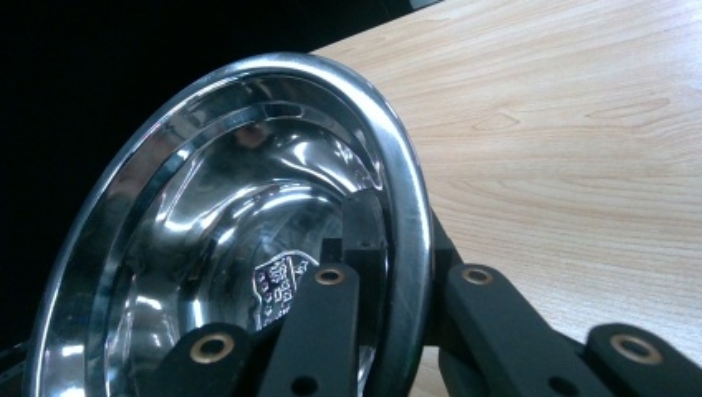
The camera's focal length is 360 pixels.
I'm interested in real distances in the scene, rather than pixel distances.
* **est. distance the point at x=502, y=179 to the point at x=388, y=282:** 6 inches.
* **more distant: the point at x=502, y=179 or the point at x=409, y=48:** The point at x=409, y=48.
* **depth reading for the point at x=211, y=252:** 7 inches.
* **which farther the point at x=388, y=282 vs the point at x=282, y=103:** The point at x=282, y=103.
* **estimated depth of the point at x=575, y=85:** 9 inches.
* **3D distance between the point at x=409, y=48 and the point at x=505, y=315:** 15 inches.
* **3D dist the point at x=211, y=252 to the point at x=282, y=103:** 3 inches.
